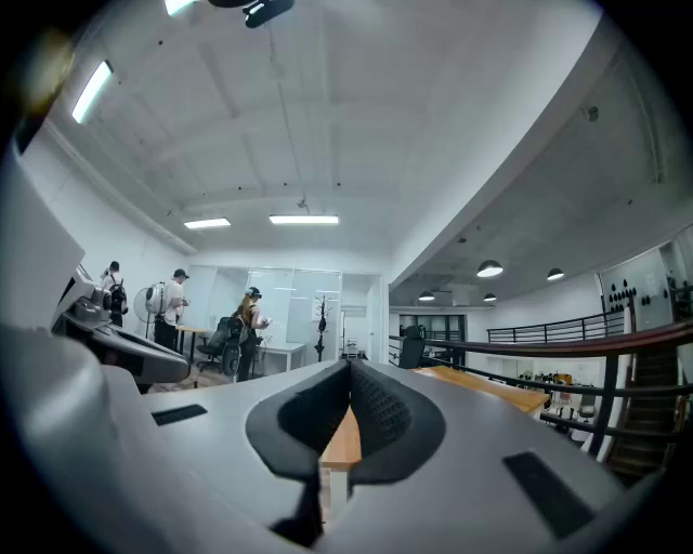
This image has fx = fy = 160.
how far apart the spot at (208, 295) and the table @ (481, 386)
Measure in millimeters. 5755 mm
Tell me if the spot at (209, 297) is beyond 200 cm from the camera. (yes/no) yes
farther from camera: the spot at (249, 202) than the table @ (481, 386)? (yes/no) yes
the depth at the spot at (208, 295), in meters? 3.832 m
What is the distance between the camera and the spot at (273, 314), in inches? 144.5 in
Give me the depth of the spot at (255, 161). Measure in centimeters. 261.8 cm
